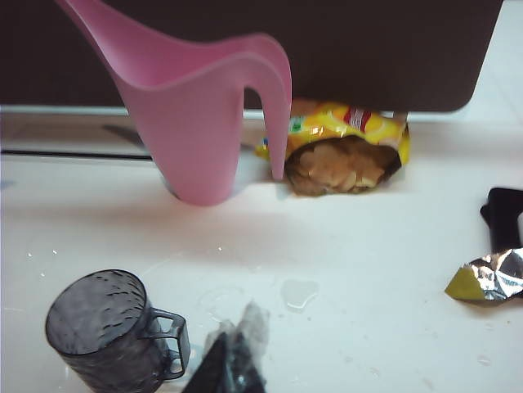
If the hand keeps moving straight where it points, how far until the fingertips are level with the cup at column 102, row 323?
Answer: Approximately 0.164 metres
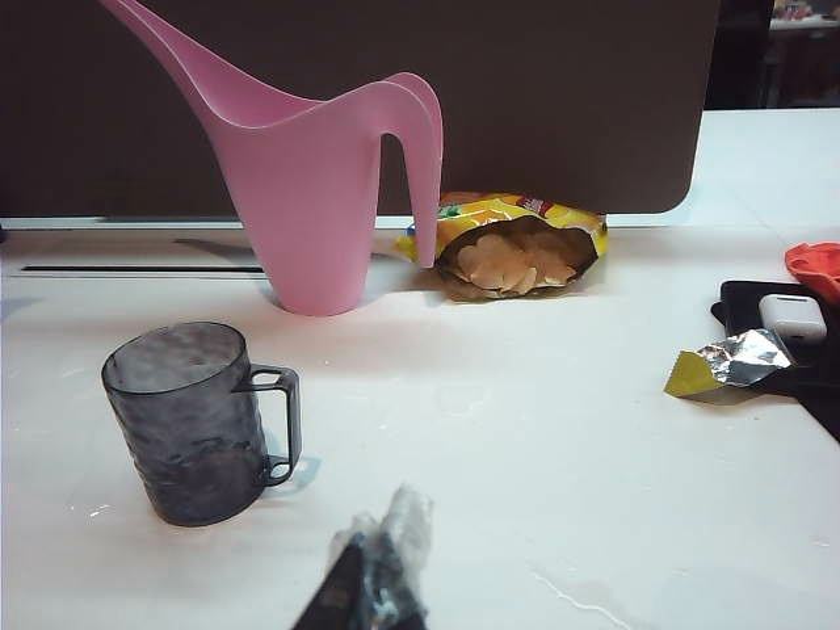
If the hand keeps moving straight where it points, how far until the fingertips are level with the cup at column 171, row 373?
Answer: Approximately 0.231 metres
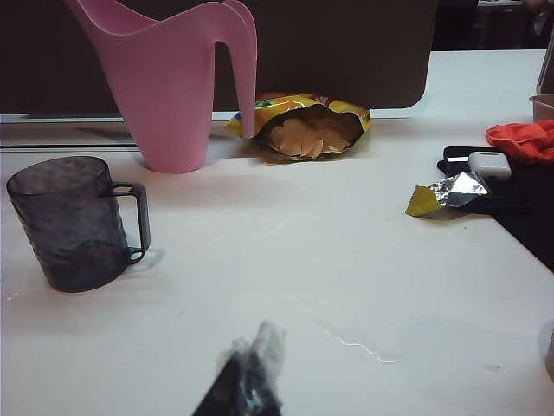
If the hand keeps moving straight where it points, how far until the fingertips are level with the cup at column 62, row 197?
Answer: Approximately 0.194 metres
